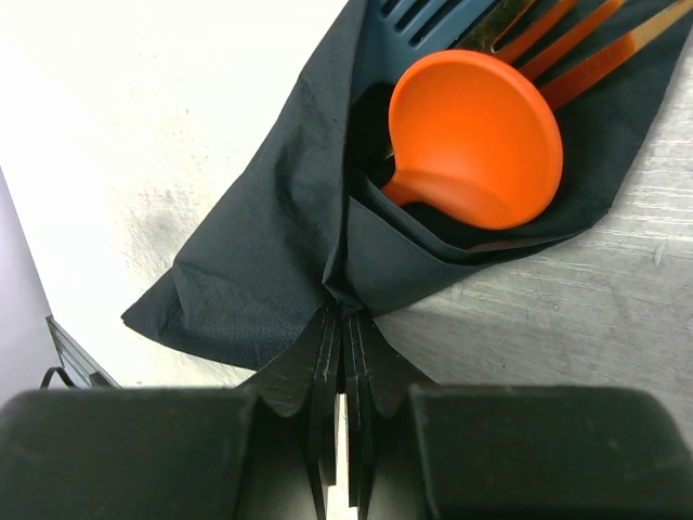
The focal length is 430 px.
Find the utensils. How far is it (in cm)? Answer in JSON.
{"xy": [476, 142], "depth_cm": 8.8}
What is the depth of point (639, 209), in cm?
8.4
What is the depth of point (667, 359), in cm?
8.9
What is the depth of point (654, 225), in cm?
8.3
